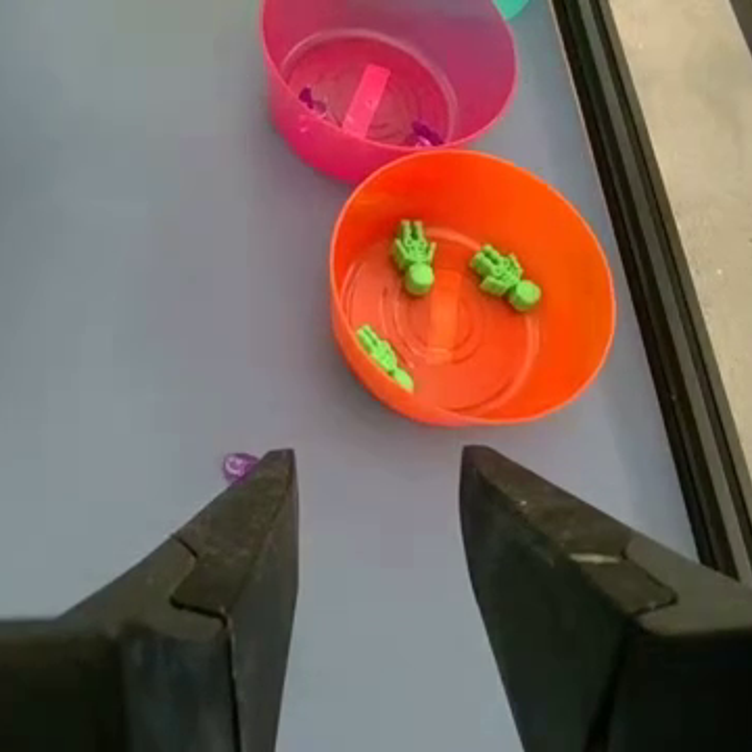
- If the robot picked up the orange bowl at [502, 364], would it need to carry it left or right to reach the pink bowl at [389, 69]?
Options: left | right
- left
- For the orange bowl at [502, 364] to reach the pink bowl at [389, 69], which vertical direction in the image does it need to move?
Options: down | up
- up
